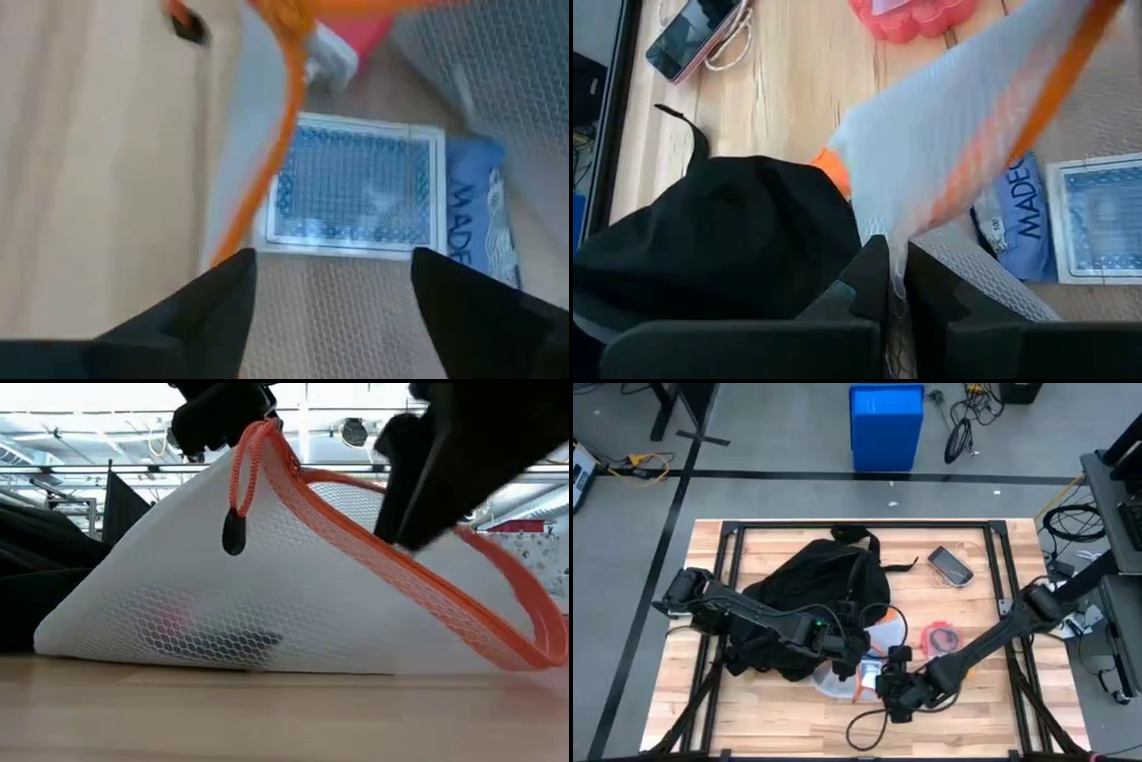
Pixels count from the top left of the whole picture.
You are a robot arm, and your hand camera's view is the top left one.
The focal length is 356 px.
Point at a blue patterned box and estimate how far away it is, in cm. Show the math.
Position in the image: (357, 196)
Edges: (273, 181), (445, 191)
Size in the image = sqrt((445 - 273)^2 + (191 - 181)^2) = 172 px
Physical size ≈ 9.3 cm
Distance from the camera = focal length * physical size / size in the image = 356 * 9.3 / 172 = 19.2 cm
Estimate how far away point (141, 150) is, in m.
0.17
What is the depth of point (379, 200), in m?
0.18
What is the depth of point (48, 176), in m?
0.16
